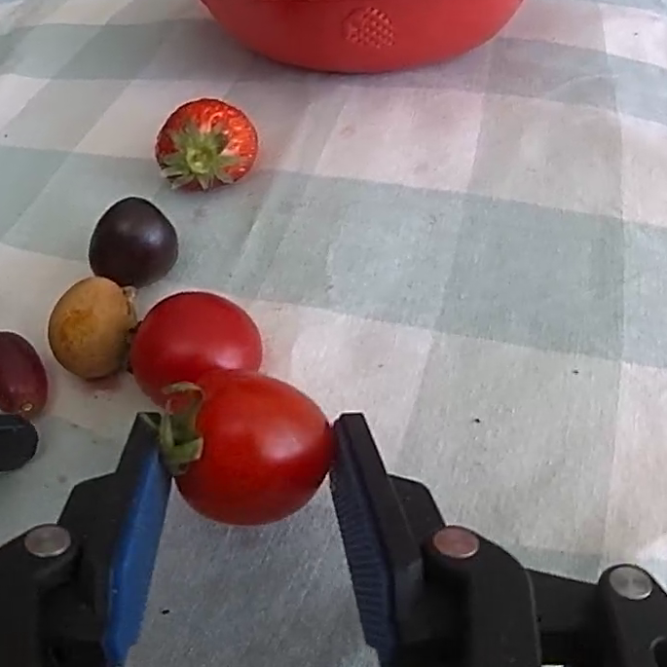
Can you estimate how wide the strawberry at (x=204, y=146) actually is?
1.3 in
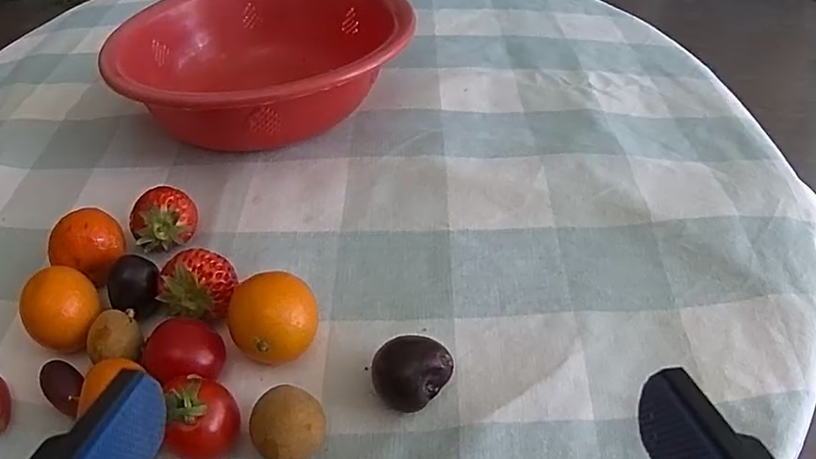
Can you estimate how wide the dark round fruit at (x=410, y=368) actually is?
1.2 in
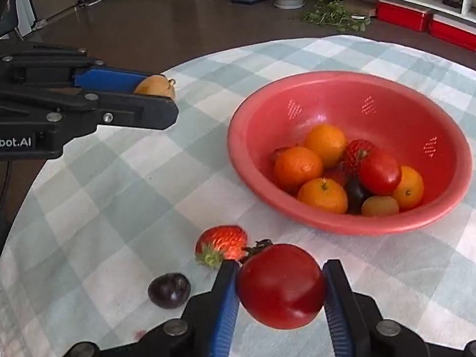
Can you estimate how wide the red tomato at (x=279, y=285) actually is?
1.2 in
